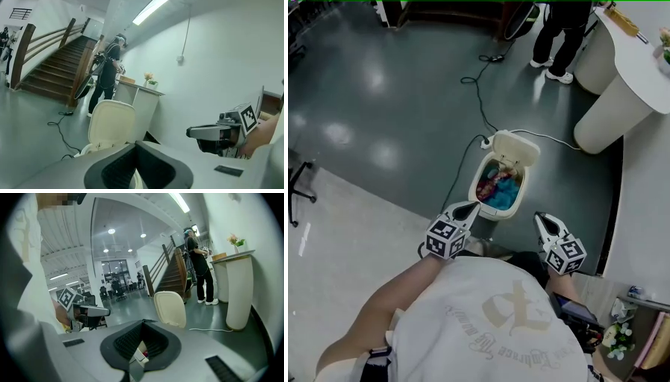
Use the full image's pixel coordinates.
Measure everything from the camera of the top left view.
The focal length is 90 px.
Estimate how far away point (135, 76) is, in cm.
257.1
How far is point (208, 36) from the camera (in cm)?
90.7
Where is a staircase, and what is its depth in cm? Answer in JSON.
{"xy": [55, 66], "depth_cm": 213.4}
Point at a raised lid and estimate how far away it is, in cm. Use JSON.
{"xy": [110, 122], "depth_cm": 40.1}
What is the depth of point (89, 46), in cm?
152.5
